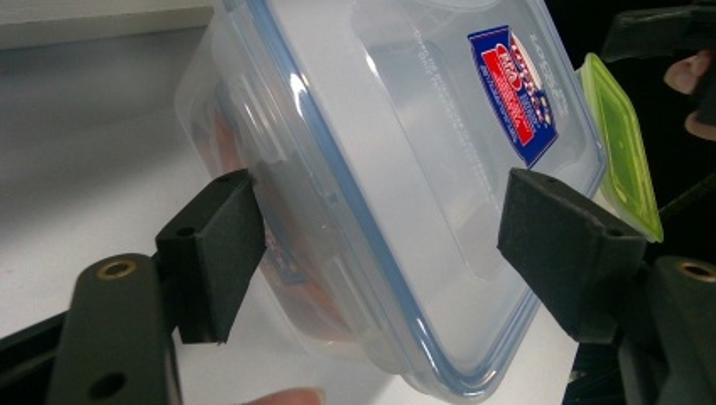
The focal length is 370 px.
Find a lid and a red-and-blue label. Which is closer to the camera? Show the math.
Lid: pixel (632, 174), depth ≈ 31.7 cm
Red-and-blue label: pixel (505, 70), depth ≈ 12.6 cm
Depths: 12.6 < 31.7
Closer to the camera: red-and-blue label
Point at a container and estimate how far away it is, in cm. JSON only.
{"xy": [380, 100], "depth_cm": 8.0}
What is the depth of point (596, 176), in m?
0.181
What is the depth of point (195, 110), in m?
0.125
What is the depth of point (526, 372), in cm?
22.8
